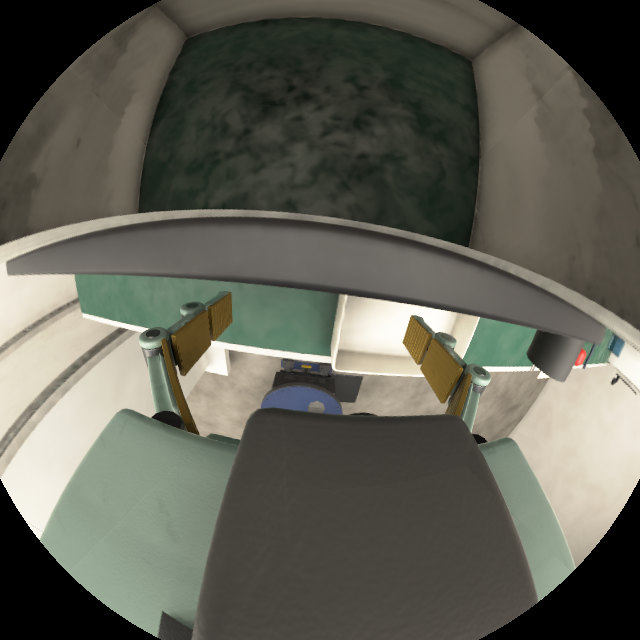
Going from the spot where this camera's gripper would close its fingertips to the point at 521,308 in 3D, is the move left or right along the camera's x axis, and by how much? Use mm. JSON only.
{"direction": "right", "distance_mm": 48}

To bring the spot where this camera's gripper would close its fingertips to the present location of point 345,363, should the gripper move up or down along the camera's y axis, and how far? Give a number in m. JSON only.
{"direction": "down", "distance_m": 0.056}

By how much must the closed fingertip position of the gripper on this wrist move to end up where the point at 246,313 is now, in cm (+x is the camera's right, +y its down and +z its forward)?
(-9.9, -0.7, 7.0)

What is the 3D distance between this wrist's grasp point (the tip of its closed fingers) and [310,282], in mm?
170

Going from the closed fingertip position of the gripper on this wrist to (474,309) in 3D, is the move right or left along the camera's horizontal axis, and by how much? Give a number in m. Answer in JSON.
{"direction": "right", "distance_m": 0.031}

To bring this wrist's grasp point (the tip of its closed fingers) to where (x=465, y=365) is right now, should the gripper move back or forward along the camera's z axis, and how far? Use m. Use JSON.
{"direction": "back", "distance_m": 0.079}

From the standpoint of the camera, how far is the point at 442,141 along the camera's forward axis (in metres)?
0.17

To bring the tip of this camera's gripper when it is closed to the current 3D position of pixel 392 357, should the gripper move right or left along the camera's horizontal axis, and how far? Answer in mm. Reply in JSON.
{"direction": "right", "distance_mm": 102}

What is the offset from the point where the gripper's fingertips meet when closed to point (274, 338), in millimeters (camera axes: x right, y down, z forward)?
(-63, 27, 85)

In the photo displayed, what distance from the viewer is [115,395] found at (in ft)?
1.40

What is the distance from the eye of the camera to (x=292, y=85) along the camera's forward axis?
0.15m

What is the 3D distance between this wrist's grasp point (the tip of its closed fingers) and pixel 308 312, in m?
0.07

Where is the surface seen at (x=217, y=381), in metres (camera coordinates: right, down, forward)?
(-0.756, 0.454, 1.420)

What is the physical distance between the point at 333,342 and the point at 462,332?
0.18m

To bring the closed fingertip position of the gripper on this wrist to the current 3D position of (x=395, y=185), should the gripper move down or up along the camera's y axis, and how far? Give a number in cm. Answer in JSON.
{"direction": "up", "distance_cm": 15.6}

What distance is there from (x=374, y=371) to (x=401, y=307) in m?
0.09

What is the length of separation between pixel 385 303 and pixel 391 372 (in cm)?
8.8

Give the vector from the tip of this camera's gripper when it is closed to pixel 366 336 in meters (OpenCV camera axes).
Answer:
(0.062, 0.024, 0.080)

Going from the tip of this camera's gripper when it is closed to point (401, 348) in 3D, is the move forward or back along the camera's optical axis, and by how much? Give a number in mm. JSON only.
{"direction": "forward", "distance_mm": 88}

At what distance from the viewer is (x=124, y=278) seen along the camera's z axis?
0.822 feet
